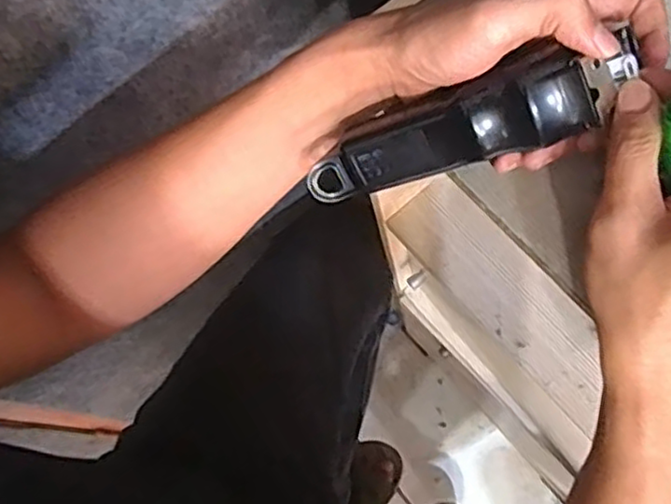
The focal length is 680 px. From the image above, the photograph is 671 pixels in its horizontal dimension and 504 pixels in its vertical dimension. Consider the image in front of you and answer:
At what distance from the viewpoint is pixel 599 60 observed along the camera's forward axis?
0.959 feet

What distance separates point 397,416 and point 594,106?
3.207 feet

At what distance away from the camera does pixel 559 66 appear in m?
0.30

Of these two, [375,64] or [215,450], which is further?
[215,450]

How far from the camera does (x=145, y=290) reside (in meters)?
0.43

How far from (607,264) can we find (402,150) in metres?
0.12

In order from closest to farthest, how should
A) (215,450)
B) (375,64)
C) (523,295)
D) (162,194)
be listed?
1. (375,64)
2. (162,194)
3. (215,450)
4. (523,295)

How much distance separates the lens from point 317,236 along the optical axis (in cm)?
78.3

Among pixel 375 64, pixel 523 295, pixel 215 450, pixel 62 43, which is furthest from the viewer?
pixel 523 295

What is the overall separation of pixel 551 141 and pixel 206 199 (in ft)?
0.63

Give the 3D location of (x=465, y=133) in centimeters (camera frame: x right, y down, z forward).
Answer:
(6.8, -6.2, 34.4)

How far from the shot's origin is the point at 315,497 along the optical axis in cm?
62.3

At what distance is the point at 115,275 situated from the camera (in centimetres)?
41.5

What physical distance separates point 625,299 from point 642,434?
58 mm

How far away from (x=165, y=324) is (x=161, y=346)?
0.05 metres

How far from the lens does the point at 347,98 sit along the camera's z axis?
0.36m

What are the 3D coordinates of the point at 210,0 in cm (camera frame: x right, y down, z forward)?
(-8.9, -18.3, 49.6)

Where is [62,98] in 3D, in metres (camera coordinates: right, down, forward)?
(-0.183, -0.106, 0.480)

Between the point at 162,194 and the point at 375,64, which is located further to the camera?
the point at 162,194

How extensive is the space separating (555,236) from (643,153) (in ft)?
0.26

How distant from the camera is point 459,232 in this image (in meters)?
0.64

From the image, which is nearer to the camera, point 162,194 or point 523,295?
point 162,194

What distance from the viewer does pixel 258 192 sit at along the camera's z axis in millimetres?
396
